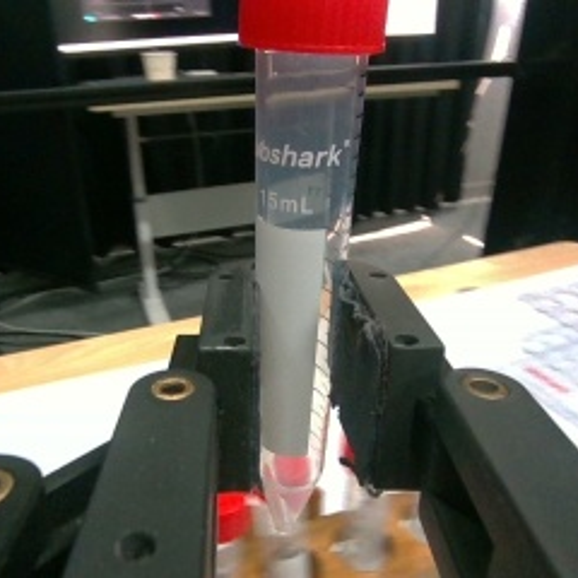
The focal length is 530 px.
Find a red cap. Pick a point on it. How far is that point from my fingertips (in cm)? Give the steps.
Where the fingertips would meet: at (292, 325), depth ≈ 11.4 cm
Red cap: at (314, 27), depth ≈ 6.5 cm
Forward = object depth − fingertip depth = 6.5 − 11.4 = -4.9 cm
Right of the fingertips ≈ -0.1 cm
Down from the fingertips ≈ -4.0 cm
Straight-line distance = √(forward² + right² + down²) = √((-4.9)² + (-0.1)² + (-4.0)²) = 6.3 cm
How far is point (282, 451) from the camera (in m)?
0.096
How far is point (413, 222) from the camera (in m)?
2.585
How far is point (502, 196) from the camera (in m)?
1.546
